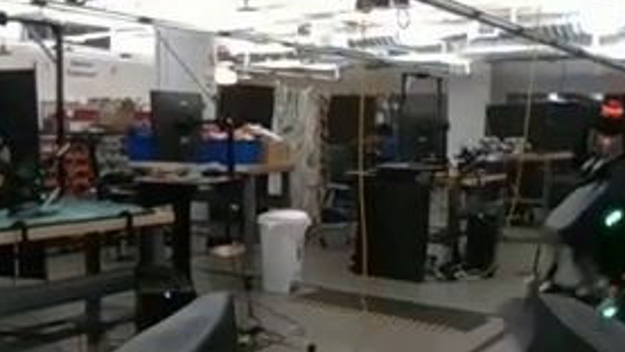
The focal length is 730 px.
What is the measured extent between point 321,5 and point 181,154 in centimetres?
232.3

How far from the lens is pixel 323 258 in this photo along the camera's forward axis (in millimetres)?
6743

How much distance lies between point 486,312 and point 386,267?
122.0 cm

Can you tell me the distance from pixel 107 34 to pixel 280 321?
2.886m

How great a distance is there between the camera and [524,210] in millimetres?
6429

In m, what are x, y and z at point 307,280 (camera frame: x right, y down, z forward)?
(-0.036, 0.895, 6.203)

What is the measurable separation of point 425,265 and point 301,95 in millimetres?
1798

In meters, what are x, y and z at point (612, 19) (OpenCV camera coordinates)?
(2.363, -1.232, 5.736)

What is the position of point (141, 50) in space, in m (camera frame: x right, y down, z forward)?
(-1.453, -1.059, 6.280)

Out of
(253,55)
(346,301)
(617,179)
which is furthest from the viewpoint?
(253,55)

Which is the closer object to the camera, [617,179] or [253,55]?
[617,179]

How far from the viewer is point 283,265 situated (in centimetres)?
587.4

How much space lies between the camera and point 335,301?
557.4 cm

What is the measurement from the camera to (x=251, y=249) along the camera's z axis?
19.392ft

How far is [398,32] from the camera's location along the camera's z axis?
633.2cm

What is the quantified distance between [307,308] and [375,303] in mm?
534

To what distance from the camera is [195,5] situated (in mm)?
6330

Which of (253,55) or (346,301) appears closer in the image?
(346,301)

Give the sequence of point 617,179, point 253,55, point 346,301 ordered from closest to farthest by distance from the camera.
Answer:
1. point 617,179
2. point 346,301
3. point 253,55

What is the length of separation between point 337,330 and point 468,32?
2852mm

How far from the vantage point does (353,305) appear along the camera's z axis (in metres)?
5.426

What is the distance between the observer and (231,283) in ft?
18.802
